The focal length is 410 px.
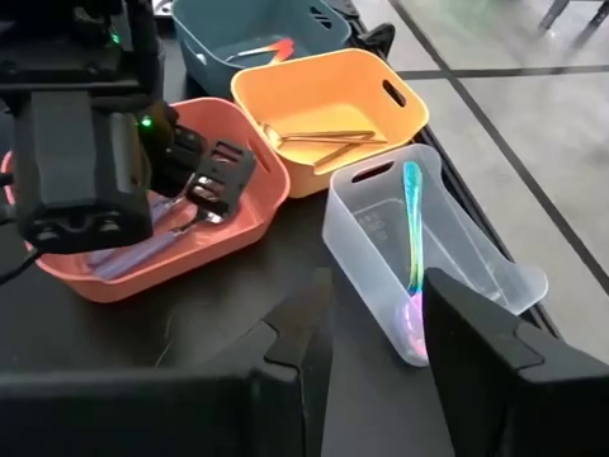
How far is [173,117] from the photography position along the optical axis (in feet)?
1.062

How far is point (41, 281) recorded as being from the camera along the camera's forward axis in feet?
1.216

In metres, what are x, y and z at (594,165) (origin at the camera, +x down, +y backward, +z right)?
(-0.322, -1.996, 1.485)

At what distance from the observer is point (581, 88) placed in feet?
7.919

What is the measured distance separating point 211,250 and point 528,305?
0.934 ft

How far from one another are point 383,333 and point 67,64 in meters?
0.326

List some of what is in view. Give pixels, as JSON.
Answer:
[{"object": "clear bin", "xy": [374, 250]}]

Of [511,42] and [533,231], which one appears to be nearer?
[533,231]

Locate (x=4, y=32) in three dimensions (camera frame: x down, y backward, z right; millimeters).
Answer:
(-85, -186, -129)

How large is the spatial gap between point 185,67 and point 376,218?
0.320 meters

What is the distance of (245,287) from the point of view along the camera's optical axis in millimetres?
399

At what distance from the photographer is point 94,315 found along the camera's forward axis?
362 mm

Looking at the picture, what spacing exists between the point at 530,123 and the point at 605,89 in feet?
2.809

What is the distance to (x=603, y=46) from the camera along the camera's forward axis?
278.3 centimetres

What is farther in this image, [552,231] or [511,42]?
[511,42]

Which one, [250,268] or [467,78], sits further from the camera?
[467,78]

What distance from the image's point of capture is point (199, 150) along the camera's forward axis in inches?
12.99

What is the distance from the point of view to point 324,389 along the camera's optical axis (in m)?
0.084
